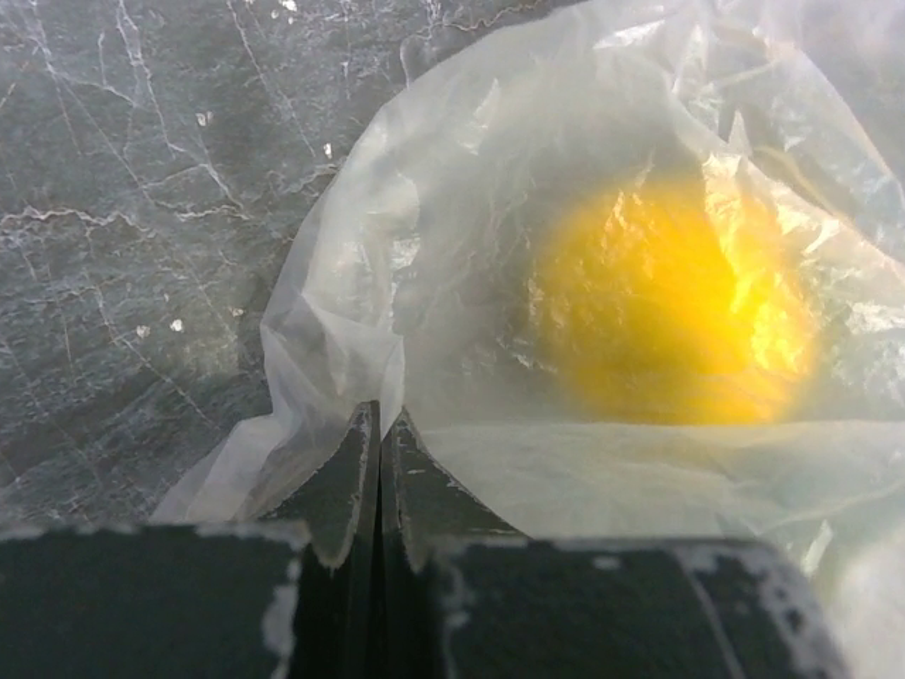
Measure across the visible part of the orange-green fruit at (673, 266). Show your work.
True span ≈ 7.6 cm
Opposite edges: (673, 178), (673, 423)
Span in the image = 423 - 178 = 245 px
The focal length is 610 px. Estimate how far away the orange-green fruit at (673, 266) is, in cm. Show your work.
Distance = focal length * true span / span in the image = 610 * 7.6 / 245 = 18.9 cm
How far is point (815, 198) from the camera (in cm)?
22.0
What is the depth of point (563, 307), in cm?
17.8
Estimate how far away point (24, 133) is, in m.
0.114
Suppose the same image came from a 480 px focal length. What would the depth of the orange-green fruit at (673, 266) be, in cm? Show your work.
Distance = focal length * true span / span in the image = 480 * 7.6 / 245 = 14.9 cm
